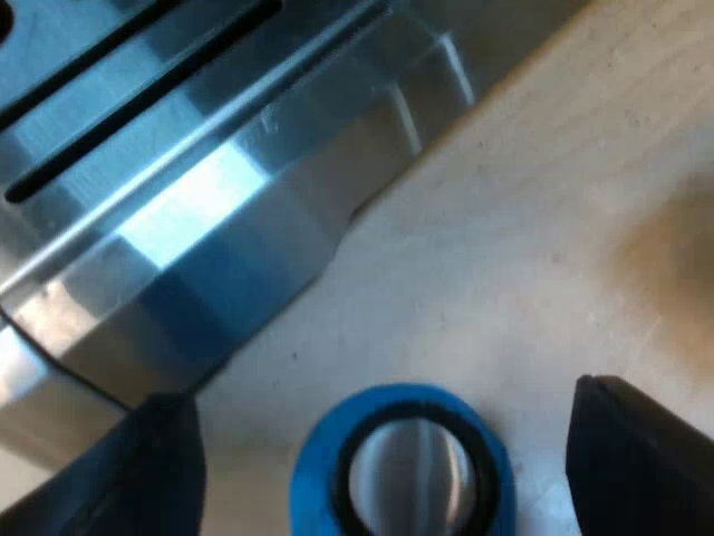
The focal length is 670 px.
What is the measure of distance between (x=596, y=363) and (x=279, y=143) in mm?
97

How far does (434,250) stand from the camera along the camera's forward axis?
0.18 metres

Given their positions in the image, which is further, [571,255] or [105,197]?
[571,255]

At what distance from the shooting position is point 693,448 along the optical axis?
0.09 metres

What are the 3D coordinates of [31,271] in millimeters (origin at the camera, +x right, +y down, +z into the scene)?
(-59, -2, 121)

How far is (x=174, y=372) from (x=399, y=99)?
2.98 inches

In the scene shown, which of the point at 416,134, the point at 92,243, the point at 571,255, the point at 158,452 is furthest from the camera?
the point at 571,255

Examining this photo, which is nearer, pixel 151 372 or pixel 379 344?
pixel 151 372

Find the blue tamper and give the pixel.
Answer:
[402, 463]

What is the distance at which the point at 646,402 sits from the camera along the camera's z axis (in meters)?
0.10

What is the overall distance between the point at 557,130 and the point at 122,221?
0.12 m

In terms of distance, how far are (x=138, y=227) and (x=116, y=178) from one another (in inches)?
0.41

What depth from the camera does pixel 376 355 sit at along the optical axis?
173 millimetres

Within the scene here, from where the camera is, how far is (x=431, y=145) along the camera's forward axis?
19.3 centimetres

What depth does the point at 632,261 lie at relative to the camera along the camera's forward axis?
0.18m

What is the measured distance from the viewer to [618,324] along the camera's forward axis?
0.574 feet

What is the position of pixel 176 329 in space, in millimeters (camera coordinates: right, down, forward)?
(-38, 9, 137)

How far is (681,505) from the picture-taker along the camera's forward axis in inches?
3.29
